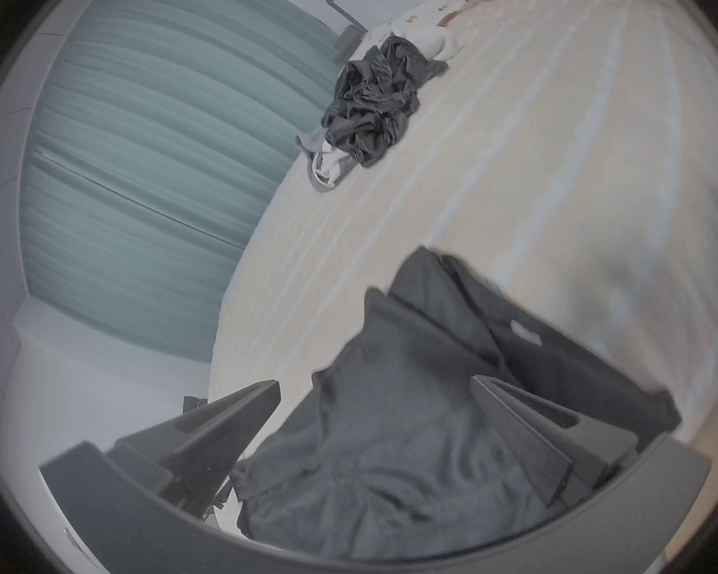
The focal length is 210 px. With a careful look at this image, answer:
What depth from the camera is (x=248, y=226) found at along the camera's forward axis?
1452 millimetres

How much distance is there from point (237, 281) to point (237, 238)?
0.58m

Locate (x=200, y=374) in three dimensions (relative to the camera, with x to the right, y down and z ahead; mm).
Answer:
(-1779, 993, 1923)

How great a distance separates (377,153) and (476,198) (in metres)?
0.19

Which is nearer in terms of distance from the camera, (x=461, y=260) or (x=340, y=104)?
(x=461, y=260)

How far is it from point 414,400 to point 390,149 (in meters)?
0.33

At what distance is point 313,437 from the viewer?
0.663 feet

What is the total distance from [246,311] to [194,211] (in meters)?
1.14

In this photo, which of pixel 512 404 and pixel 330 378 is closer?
pixel 512 404

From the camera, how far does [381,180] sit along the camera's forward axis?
27.5cm

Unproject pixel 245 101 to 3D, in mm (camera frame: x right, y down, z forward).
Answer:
(-736, -1149, 927)

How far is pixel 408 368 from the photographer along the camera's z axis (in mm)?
147

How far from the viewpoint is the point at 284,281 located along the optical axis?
0.44 metres

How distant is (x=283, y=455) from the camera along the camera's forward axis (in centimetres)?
22.5

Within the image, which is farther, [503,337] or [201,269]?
[201,269]

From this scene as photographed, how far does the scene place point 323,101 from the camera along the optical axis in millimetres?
1119

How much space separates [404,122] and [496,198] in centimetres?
23.0

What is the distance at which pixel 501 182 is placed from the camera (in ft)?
0.46

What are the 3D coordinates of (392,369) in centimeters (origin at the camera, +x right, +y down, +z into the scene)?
(2.6, 6.5, 15.8)

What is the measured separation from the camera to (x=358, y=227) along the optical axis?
27.9 centimetres

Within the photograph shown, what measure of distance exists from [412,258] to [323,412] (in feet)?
0.58

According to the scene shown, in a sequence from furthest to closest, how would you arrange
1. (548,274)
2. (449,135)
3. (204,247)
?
(204,247) → (449,135) → (548,274)

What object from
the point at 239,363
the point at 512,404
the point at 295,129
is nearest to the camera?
the point at 512,404
